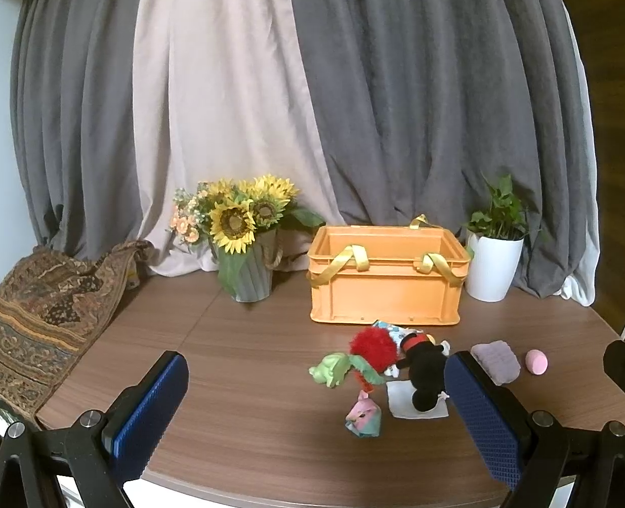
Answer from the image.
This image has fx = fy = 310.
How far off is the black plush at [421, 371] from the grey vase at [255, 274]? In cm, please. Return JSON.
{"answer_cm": 39.3}
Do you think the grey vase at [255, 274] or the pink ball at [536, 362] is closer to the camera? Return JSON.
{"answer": "pink ball"}
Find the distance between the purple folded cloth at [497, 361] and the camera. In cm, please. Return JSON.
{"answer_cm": 38.6}
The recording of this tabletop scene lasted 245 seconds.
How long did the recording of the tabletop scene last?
The recording lasted 245 seconds.
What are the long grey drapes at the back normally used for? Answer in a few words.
Covering a window
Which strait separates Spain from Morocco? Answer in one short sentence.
The Strait of Gibraltar separates Spain from Morocco.
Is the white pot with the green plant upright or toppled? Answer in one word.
Upright
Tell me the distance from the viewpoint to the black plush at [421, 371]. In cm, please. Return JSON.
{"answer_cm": 39.3}
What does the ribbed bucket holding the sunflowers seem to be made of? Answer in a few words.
Grey metal
